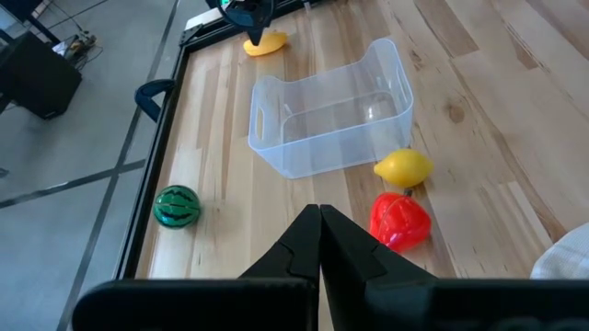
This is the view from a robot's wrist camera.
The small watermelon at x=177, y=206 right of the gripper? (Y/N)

N

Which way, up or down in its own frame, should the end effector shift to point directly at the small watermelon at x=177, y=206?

Down.

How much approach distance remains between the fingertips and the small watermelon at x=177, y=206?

26.2cm.

